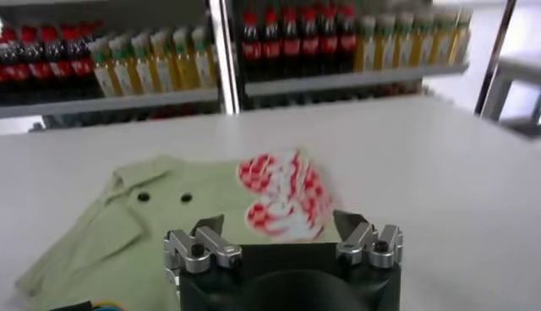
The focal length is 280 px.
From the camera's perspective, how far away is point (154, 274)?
0.264 m

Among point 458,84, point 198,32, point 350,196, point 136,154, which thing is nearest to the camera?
point 350,196

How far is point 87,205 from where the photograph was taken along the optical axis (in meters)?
0.373

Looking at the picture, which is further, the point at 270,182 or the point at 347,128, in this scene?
the point at 347,128

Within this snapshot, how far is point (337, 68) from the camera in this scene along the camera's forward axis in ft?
3.527

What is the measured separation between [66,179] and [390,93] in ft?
3.885

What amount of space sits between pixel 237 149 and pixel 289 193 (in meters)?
0.164

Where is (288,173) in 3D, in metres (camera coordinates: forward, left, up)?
(0.369, -0.019, -0.020)

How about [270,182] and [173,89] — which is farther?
[173,89]

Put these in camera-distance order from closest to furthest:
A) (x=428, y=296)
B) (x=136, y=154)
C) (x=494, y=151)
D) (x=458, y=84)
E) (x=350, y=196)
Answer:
(x=428, y=296), (x=350, y=196), (x=494, y=151), (x=136, y=154), (x=458, y=84)

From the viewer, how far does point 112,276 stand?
0.265 meters

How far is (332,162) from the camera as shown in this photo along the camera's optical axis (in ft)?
1.382

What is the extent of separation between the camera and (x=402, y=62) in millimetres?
1072

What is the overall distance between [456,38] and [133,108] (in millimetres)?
1371

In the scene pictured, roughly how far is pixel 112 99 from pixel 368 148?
0.961 m

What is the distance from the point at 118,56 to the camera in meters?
0.981

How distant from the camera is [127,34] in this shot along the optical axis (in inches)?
41.86

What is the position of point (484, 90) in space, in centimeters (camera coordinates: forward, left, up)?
(103.7, -78.8, 25.6)

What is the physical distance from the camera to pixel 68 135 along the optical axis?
568mm

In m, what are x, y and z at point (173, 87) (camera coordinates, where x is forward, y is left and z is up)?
(1.038, 0.372, 0.264)

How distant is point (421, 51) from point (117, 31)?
1253 mm

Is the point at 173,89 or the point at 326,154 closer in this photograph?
the point at 326,154

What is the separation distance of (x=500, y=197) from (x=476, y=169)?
6.0cm
